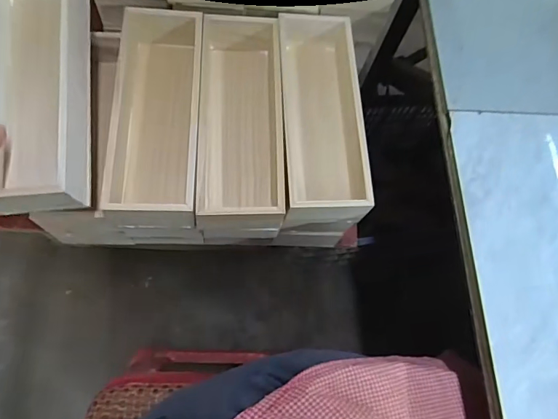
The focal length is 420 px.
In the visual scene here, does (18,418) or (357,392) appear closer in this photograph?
(357,392)

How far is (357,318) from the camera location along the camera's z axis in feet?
3.53

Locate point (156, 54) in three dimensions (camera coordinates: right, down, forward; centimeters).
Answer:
(-16.9, -21.5, 58.7)

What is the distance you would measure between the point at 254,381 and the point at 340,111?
0.38m

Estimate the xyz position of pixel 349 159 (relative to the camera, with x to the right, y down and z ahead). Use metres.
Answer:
(0.096, -0.068, 0.581)

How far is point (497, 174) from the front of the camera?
474mm

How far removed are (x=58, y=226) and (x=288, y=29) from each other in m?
0.41

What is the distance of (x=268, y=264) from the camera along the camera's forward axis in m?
1.08

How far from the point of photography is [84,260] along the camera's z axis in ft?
3.33

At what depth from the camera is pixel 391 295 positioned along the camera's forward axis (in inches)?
40.06

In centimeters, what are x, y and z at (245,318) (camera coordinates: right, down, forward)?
(-8.2, 26.7, 104.2)

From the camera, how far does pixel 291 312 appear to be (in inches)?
42.44

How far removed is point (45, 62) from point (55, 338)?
705 millimetres

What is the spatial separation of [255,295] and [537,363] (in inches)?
28.44

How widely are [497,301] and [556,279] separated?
0.253 ft

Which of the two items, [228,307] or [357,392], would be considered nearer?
[357,392]

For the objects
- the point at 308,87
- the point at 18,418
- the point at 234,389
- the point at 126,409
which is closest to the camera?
the point at 234,389

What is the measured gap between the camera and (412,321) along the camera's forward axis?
0.96 metres

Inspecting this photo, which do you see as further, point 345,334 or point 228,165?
point 345,334

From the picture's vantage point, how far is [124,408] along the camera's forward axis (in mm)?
502

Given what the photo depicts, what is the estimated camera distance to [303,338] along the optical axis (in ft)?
3.50

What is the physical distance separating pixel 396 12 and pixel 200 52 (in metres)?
0.46

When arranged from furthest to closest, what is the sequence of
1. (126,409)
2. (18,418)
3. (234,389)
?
(18,418) → (126,409) → (234,389)
